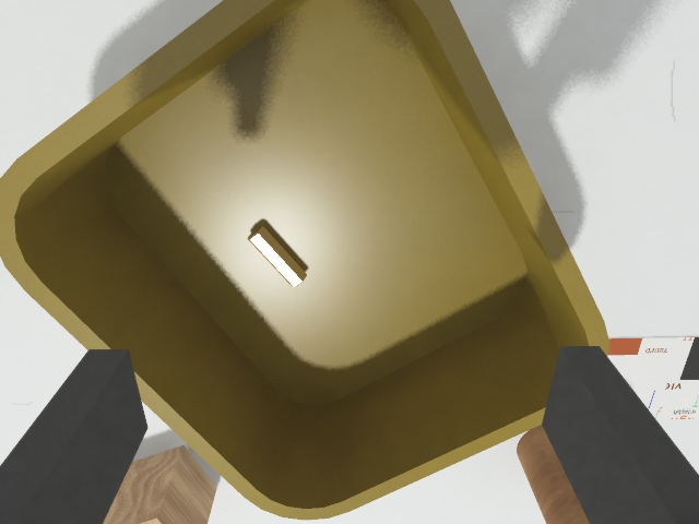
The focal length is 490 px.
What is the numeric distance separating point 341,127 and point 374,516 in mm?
235

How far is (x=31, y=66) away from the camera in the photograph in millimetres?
187

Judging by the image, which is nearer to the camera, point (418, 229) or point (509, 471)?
point (418, 229)

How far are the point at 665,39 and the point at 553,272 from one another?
107mm

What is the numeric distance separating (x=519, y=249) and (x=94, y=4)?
7.73 inches

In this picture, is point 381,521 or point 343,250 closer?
point 343,250

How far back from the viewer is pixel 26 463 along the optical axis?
0.08 m

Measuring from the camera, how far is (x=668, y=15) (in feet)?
0.60

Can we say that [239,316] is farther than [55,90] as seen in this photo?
Yes

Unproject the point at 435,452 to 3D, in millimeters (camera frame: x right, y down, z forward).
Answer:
(34, 75, 193)

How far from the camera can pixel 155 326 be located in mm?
192

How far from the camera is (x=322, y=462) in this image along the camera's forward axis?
0.728ft

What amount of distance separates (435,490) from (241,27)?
26.7cm

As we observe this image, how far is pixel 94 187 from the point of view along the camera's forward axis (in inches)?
7.68

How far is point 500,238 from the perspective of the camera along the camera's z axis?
219mm

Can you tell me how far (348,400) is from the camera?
0.25 meters

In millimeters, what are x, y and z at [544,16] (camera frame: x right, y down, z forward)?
(73, -92, 184)
